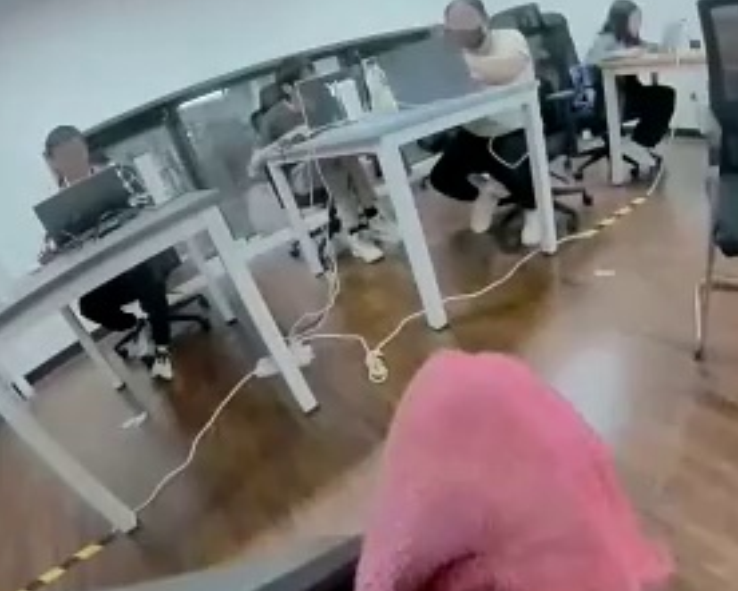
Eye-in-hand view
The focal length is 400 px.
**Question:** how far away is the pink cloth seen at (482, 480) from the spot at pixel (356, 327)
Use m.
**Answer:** Around 1.64 meters.

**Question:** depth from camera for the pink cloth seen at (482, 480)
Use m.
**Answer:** Somewhere near 0.08 meters.

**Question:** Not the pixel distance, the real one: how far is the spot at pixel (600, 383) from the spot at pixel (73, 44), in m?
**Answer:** Somewhere around 3.53 meters.

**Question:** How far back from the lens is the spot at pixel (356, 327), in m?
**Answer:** Estimated at 1.72 meters.

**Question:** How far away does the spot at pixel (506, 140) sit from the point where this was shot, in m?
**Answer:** 1.64 meters.

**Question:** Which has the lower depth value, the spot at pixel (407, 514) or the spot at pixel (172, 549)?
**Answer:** The spot at pixel (407, 514) is closer to the camera.

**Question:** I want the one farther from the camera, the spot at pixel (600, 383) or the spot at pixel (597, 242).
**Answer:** The spot at pixel (597, 242) sits farther back.

